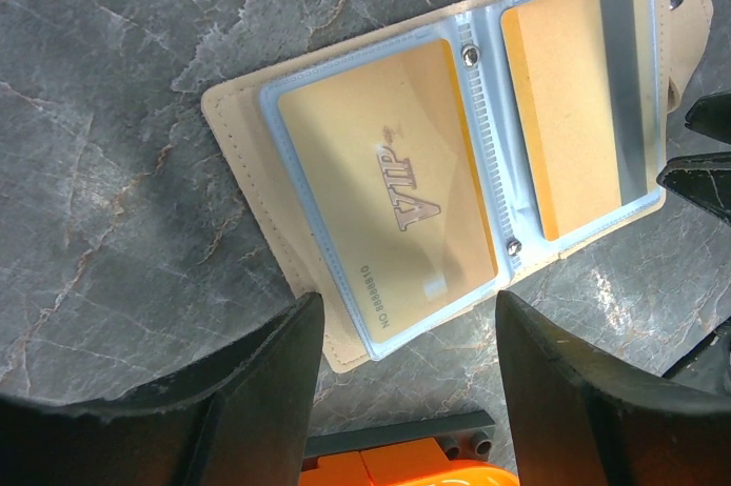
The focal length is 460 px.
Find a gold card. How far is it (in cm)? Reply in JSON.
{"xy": [377, 126], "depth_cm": 14.3}
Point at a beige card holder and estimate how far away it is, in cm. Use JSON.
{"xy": [408, 210], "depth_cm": 15.6}
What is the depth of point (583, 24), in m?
0.16
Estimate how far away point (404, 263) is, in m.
0.16
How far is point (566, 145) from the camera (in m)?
0.17
